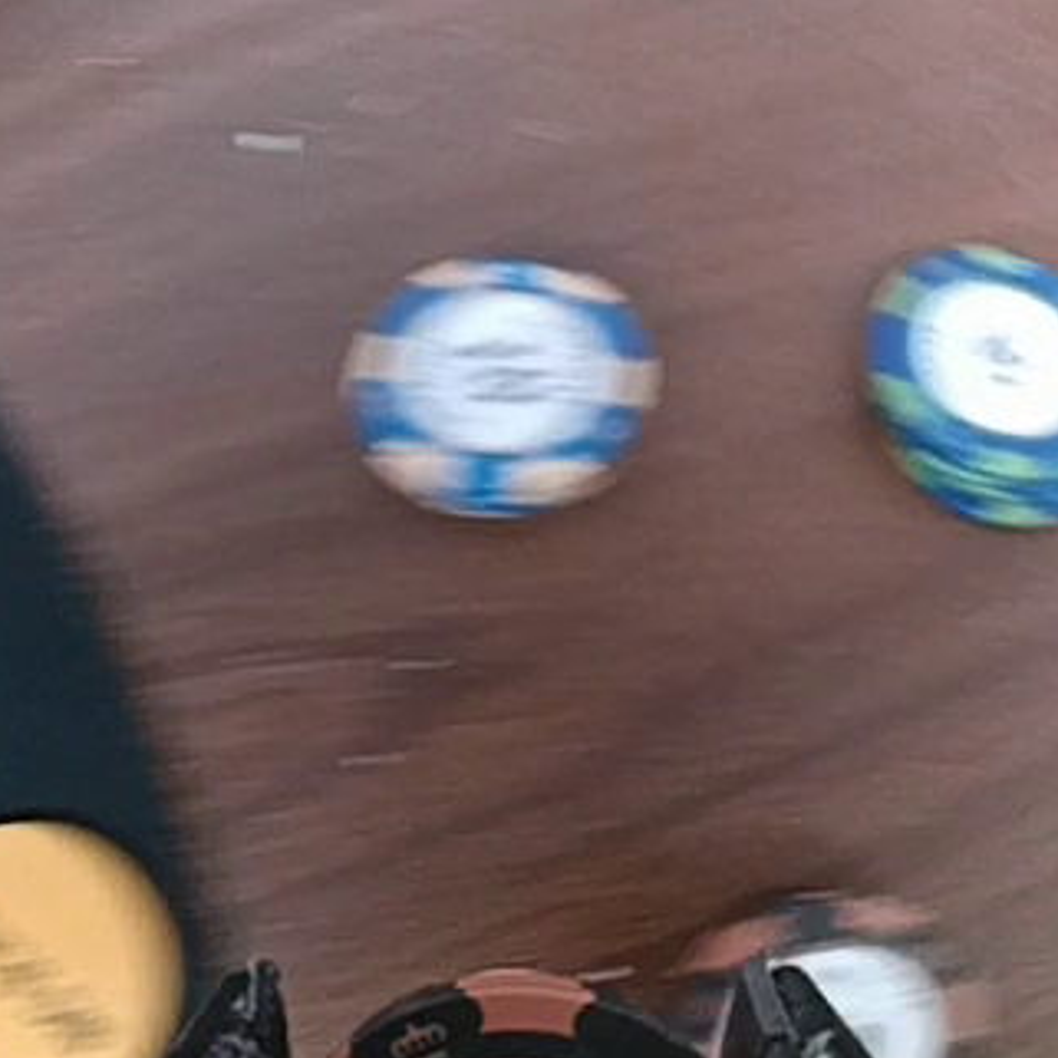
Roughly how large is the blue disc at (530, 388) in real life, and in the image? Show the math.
Physical size ≈ 5.3 cm
Edge pixels: (344, 388), (657, 388)
Size in pixels = 657 - 344 = 313 px
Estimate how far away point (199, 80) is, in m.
0.220
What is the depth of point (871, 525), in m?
0.171
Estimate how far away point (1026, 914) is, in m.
0.146
